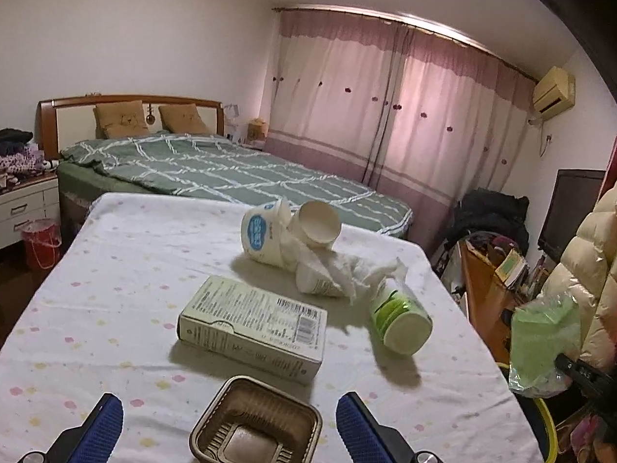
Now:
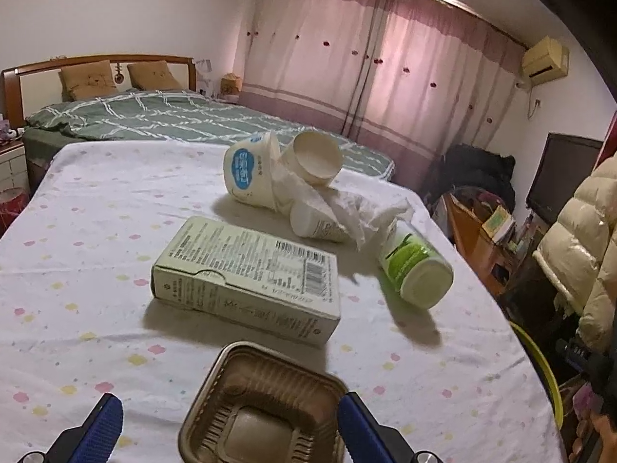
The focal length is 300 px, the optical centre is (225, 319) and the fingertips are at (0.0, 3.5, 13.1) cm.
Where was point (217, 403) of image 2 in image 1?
[220, 420]
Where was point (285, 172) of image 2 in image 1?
[291, 238]
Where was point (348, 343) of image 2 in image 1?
[332, 382]
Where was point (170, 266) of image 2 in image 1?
[192, 316]
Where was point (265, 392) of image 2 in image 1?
[258, 415]
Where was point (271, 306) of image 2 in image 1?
[268, 351]
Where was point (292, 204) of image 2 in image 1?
[297, 264]
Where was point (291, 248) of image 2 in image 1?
[289, 305]
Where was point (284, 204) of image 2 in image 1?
[290, 264]
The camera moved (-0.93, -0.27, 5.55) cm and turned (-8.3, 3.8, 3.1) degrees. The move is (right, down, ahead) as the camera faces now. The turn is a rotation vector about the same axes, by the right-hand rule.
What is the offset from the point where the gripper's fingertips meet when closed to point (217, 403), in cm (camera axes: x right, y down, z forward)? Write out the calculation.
Match in image 1: (220, 420)
Lens distortion: too large to triangulate
Depth by eye ≈ 14.4 cm
Right of the camera = (x - centre x) × depth / focal length = (217 - 225) × 14.4 / 300 = -0.4 cm
Down from the camera = (y - centre y) × depth / focal length = (403 - 319) × 14.4 / 300 = 4.0 cm
Offset = (right, down, depth) - fingertips = (-0.4, 4.0, 14.4) - (0.0, 3.5, 13.1) = (-0.4, 0.5, 1.3) cm
Between the fingers? maybe
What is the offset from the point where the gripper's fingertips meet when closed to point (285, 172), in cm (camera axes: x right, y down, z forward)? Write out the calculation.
Match in image 1: (291, 238)
Lens distortion: too large to triangulate
Depth by eye ≈ 24.4 cm
Right of the camera ≈ 5.4 cm
Down from the camera ≈ -13.3 cm
Offset = (right, down, depth) - fingertips = (5.4, -13.3, 24.4) - (0.0, 3.5, 13.1) = (5.4, -16.8, 11.3) cm
Between the fingers? no
